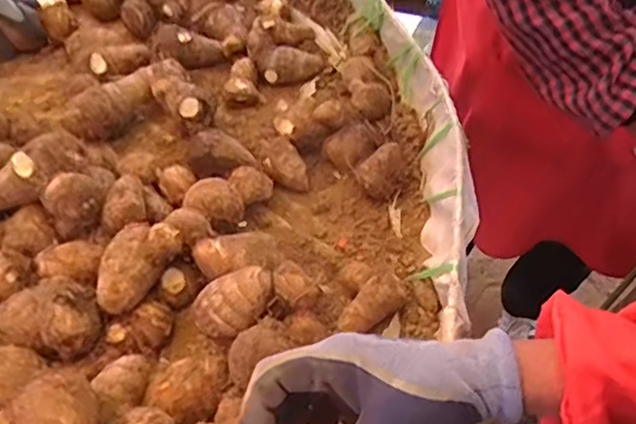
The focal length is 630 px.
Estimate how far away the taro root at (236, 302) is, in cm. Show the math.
Edges: (196, 325), (270, 273)
Actual size ≈ 6.8 cm
Size in the image = √((270 − 196)² + (325 − 273)²) = 90 px
Distance = focal length × actual size ÷ size in the image = 630 × 6.8 ÷ 90 = 47.6 cm
